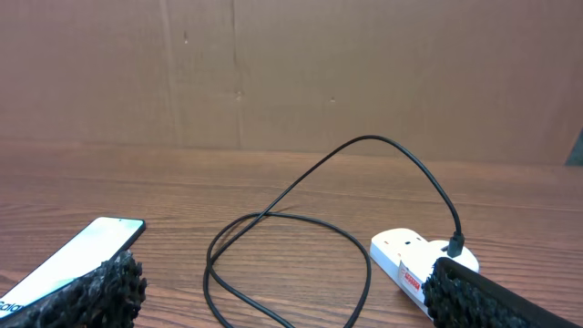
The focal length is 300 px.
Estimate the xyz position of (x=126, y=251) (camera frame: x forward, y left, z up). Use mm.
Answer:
(363, 201, -109)

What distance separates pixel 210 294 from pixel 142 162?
0.381 m

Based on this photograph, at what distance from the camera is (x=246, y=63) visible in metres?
0.579

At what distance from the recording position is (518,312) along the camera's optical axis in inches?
2.41

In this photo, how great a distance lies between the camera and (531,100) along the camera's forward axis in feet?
1.797

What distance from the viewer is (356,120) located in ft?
1.972

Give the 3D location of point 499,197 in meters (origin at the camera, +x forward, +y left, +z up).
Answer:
(0.479, -0.344, -0.056)

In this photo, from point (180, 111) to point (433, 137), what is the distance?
1.737 ft

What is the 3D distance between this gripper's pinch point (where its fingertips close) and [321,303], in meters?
0.231

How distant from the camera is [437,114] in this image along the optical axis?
57.7 centimetres

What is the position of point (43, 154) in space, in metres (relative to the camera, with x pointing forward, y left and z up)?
(0.626, 0.525, 0.018)

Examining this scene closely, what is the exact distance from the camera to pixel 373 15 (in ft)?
1.709

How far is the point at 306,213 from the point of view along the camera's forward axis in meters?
0.437

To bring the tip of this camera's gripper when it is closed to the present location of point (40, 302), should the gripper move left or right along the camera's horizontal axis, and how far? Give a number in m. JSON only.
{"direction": "left", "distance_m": 0.052}

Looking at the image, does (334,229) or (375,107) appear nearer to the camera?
(334,229)

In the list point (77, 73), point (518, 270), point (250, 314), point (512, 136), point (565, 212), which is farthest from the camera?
point (77, 73)

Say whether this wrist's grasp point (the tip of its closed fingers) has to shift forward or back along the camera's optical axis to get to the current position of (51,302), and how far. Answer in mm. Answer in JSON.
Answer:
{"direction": "back", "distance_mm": 33}

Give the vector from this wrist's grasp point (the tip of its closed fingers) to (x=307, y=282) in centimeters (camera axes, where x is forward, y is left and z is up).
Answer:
(22.6, -2.0, -9.6)

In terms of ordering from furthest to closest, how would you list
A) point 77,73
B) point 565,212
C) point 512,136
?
point 77,73
point 512,136
point 565,212

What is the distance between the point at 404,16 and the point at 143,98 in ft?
1.777

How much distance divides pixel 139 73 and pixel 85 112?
0.570ft

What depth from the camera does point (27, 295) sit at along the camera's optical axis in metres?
0.294

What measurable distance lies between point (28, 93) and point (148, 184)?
42.0 centimetres

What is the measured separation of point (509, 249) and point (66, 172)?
722 millimetres

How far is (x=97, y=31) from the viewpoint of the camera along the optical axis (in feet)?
1.922

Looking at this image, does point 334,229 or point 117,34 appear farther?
point 117,34

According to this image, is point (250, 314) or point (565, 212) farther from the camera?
point (565, 212)
